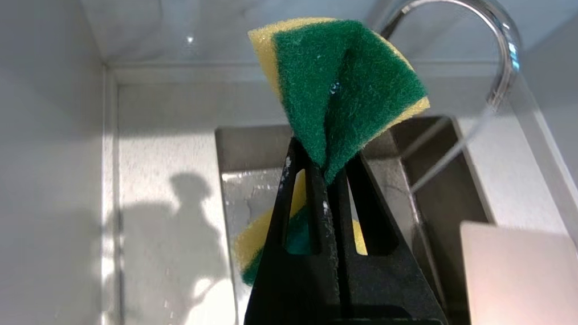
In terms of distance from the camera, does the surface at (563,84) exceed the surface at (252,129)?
yes
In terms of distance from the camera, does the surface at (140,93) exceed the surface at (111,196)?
yes
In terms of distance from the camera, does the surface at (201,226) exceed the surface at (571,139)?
no
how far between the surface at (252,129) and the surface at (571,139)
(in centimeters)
65
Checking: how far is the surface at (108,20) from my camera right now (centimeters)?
51
